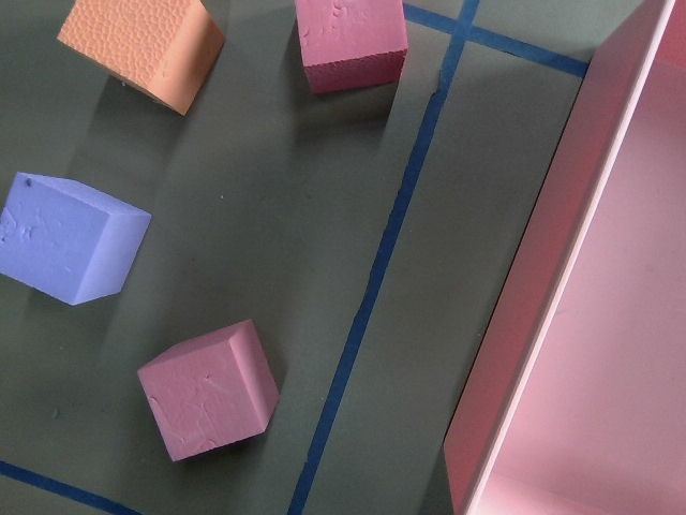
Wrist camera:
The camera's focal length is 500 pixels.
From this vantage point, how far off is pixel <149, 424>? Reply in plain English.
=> From the viewpoint of this photo, pixel <149, 424> is 13.8 in away.
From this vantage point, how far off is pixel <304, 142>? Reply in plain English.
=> From the viewpoint of this photo, pixel <304, 142> is 13.2 in away.
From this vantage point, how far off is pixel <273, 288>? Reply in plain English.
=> From the viewpoint of this photo, pixel <273, 288> is 13.5 in away.
